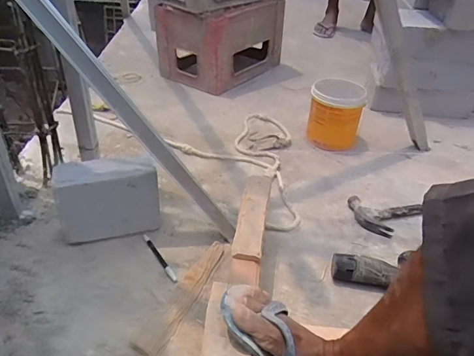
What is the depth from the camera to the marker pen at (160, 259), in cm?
83.1
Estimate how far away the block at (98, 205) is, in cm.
85.5
